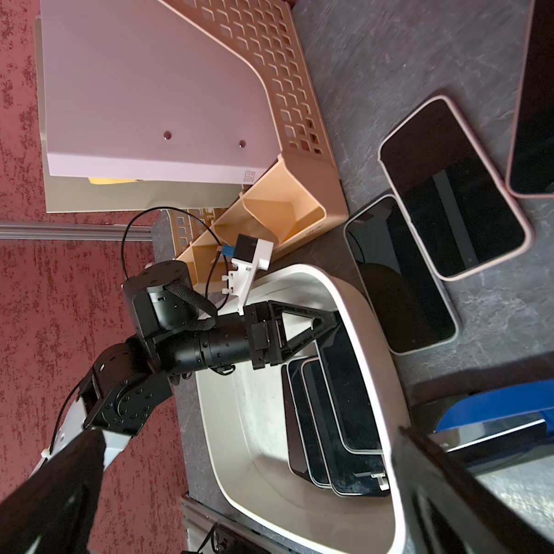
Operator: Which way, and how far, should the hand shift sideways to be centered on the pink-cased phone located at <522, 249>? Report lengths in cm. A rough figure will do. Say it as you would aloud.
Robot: Twenty-one centimetres right.
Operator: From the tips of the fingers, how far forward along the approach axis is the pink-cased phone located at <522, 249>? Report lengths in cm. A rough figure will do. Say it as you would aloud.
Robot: Sixteen centimetres.
